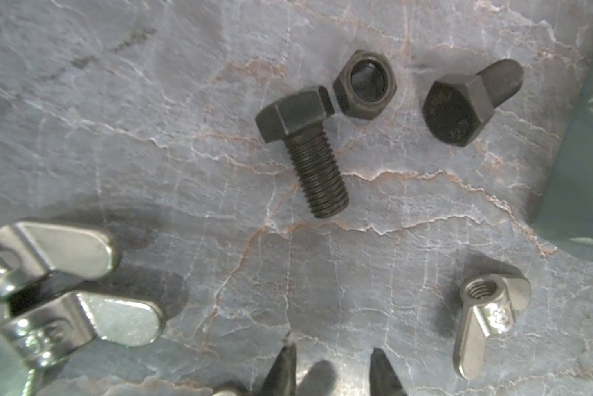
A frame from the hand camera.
gripper line-up move for the black nut seen at (366, 84) ... Right: 0.6 inches, up: 3.1 inches
required lateral move for the black screw seen at (292, 118) ... Left
forward gap from the gripper tips along the gripper's axis to the black screw seen at (292, 118) ... 1.0 inches
sensor-to-black nut seen at (366, 84) distance ... 4.3 inches
